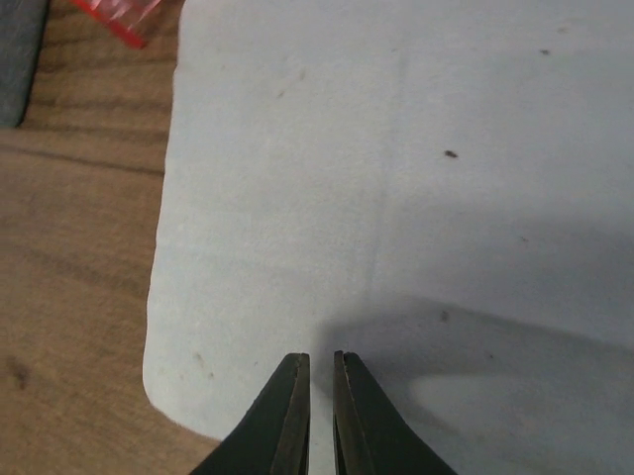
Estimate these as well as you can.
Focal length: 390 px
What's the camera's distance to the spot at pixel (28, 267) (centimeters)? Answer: 15.6 centimeters.
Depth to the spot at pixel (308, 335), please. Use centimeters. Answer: 10.1 centimeters.
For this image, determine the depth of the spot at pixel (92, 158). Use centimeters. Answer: 14.0 centimeters.
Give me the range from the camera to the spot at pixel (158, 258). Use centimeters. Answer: 12.6 centimeters.
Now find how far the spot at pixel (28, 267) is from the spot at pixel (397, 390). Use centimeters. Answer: 15.3 centimeters.
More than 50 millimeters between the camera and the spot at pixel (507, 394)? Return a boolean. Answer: True
